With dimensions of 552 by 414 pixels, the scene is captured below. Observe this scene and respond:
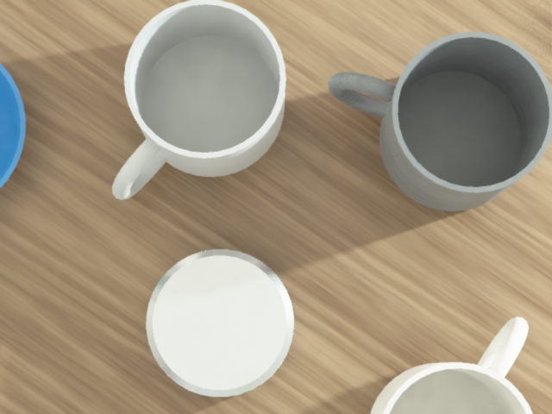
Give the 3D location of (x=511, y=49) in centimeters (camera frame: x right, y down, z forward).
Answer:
(12.8, -8.6, 80.3)

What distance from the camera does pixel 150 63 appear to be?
2.884ft

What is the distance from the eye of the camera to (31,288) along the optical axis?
34.73 inches

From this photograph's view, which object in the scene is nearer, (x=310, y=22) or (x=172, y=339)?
(x=172, y=339)

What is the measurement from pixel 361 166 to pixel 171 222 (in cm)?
12.0

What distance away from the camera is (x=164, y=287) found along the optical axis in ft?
2.780

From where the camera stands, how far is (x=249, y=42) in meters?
0.881

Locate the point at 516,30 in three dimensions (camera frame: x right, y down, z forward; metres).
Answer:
(0.147, -0.108, 0.900)

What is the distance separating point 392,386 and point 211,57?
0.744 feet

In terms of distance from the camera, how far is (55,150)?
89.1 centimetres

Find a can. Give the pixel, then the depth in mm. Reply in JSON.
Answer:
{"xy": [220, 323], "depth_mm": 845}

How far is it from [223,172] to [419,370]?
16.9cm

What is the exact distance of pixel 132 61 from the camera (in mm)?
816

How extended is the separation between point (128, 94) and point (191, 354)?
0.502 feet

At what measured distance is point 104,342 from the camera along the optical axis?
879mm

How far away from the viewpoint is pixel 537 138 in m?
0.824
